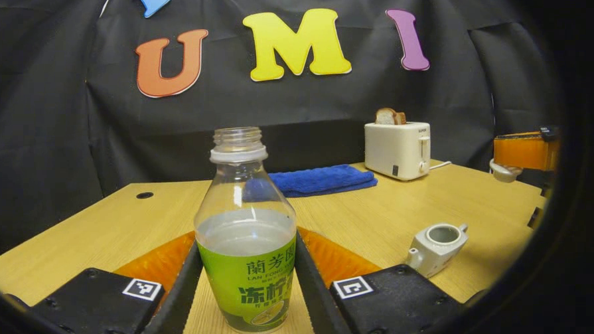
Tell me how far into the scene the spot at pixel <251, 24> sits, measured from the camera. Approximately 52.5 centimeters
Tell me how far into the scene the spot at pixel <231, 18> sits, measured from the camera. Approximately 52.2 centimeters
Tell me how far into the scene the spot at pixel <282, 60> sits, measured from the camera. Approximately 56.8 centimeters
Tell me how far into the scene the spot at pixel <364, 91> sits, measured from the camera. Approximately 62.3 centimeters
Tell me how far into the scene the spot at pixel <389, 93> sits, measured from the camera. Approximately 65.2 centimeters
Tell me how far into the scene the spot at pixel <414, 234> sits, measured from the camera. Approximately 26.7 centimeters
